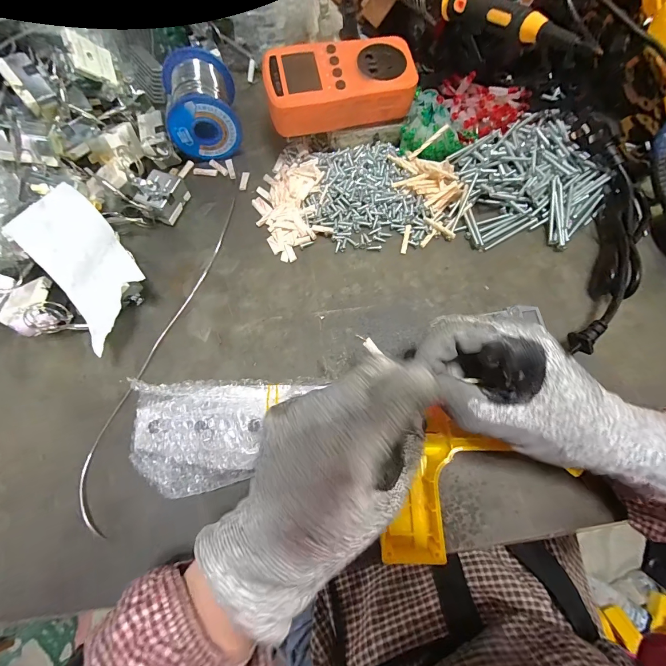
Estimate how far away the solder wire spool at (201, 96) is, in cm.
30.2
